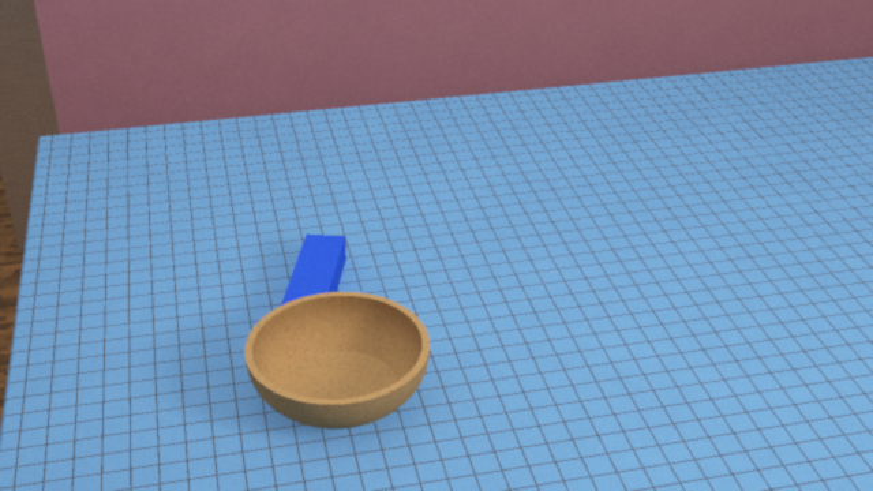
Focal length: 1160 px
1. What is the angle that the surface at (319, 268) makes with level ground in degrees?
0
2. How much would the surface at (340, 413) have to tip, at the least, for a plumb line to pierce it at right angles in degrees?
81
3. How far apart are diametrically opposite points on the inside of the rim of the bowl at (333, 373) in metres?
0.101
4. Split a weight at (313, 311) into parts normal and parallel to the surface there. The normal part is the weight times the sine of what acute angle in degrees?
10
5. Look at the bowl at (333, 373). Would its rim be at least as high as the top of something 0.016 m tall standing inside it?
Yep
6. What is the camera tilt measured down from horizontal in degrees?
33
